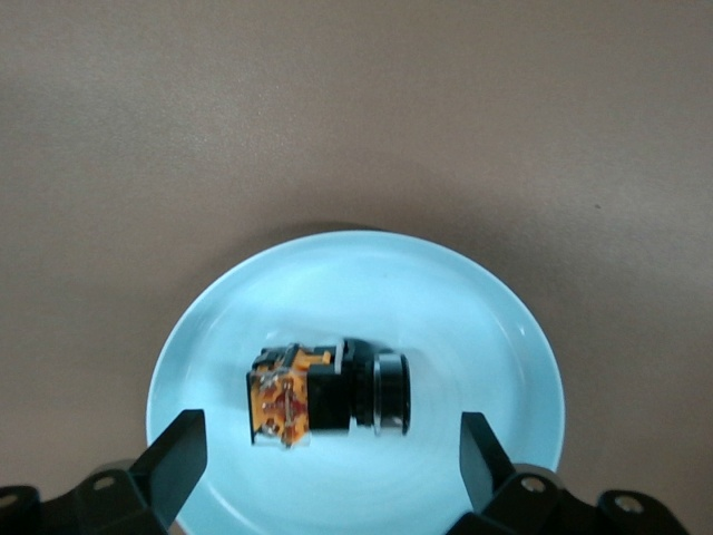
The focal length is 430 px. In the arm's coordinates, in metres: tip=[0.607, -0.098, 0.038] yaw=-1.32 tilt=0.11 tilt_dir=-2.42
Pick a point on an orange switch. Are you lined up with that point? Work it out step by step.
Orange switch: at (329, 390)
Going straight down, the gripper lands at: (333, 417)
Gap right in the picture ≈ -0.002 m
Gap up in the picture ≈ 0.013 m
Picture right, in the arm's axes = (cos(yaw), sin(yaw)) = (cos(-1.32), sin(-1.32)) = (0.248, -0.969)
Picture up, in the arm's axes = (-sin(yaw), cos(yaw)) = (0.969, 0.248)
Move = gap right · picture right + gap up · picture up = -0.002 · (0.248, -0.969) + 0.013 · (0.969, 0.248) = (0.012, 0.005) m
New position = tip + move = (0.607, -0.098) + (0.012, 0.005) = (0.619, -0.093) m
Distance to move = √(0.012² + 0.005²) = 0.013 m
Lined up (within 0.02 m)? 0.013 < 0.02, so yes
